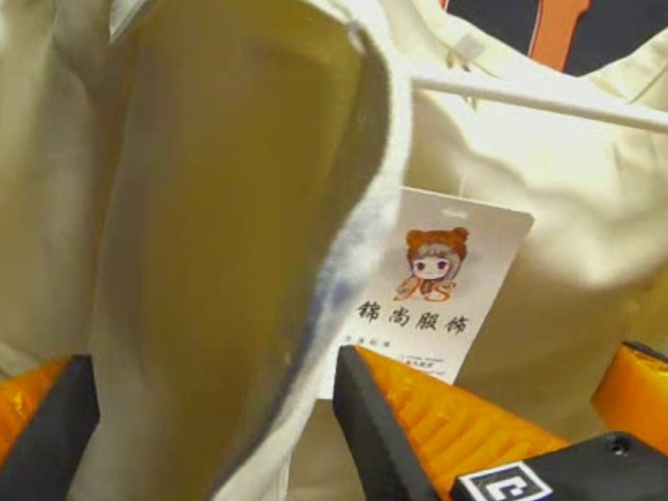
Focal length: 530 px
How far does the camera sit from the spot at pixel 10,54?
about 11.1 centimeters
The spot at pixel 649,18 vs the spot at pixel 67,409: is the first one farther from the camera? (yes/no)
yes
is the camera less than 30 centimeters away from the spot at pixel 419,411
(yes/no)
yes
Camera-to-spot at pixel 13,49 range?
about 11.1 centimeters
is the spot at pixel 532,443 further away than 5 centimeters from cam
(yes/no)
yes
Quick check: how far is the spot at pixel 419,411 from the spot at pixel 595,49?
about 90.2 centimeters
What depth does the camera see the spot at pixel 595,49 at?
about 78.2 centimeters
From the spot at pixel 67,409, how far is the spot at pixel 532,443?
about 11.1 centimeters
